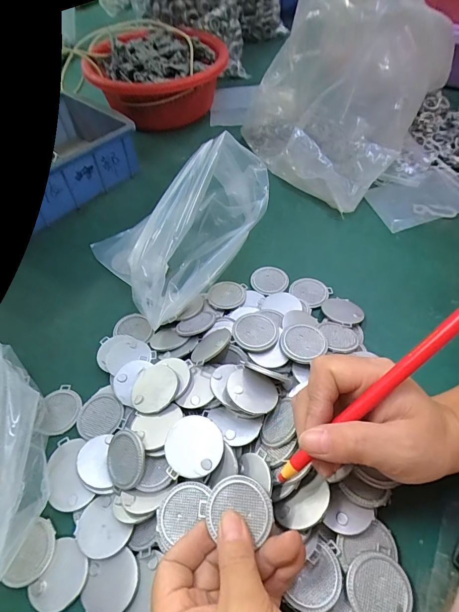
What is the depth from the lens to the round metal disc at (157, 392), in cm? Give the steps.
Edges: (156, 363), (155, 414)
Actual size across the line of sight ~ 4.1 cm
Size in the image = sqrt((156 - 155)**2 + (414 - 363)**2) = 51 px
Focal length ~ 360 px
Distance from the camera = focal length * actual size / size in the image = 360 * 4.1 / 51 = 28.9 cm
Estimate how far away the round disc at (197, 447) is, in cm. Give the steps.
Edges: (194, 415), (194, 480)
Actual size across the line of sight ~ 4.6 cm
Size in the image = 480 - 415 = 65 px
Distance from the camera = focal length * actual size / size in the image = 360 * 4.6 / 65 = 25.5 cm
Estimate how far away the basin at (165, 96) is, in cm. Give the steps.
Edges: (92, 85), (225, 45)
Actual size across the line of sight ~ 23.1 cm
Size in the image = sqrt((225 - 92)**2 + (85 - 45)**2) = 139 px
Distance from the camera = focal length * actual size / size in the image = 360 * 23.1 / 139 = 59.8 cm
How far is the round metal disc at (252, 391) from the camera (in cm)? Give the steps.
Edges: (227, 380), (276, 404)
Actual size across the line of sight ~ 4.3 cm
Size in the image = sqrt((276 - 227)**2 + (404 - 380)**2) = 55 px
Distance from the camera = focal length * actual size / size in the image = 360 * 4.3 / 55 = 28.1 cm
